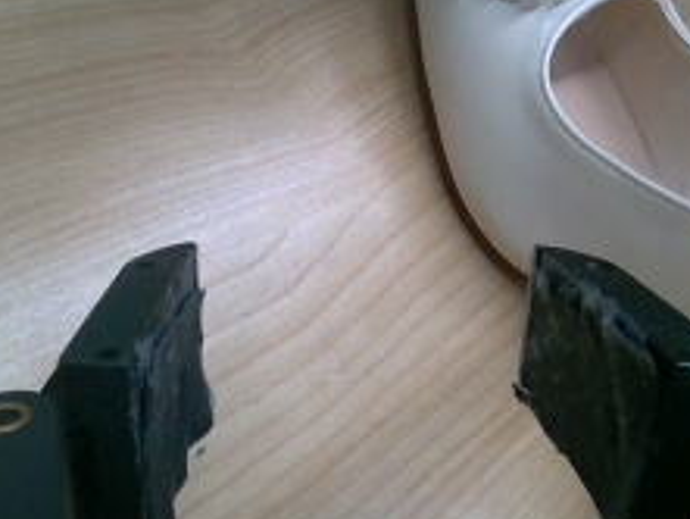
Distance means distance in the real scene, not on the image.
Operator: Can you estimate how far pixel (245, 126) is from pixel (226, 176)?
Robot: 0.016 meters
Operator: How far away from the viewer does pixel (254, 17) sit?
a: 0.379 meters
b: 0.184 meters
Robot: b: 0.184 meters
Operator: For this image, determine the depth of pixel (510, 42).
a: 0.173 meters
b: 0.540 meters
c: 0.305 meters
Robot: a: 0.173 meters
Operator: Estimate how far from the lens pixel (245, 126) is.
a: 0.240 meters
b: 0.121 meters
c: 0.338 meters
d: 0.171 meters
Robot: d: 0.171 meters
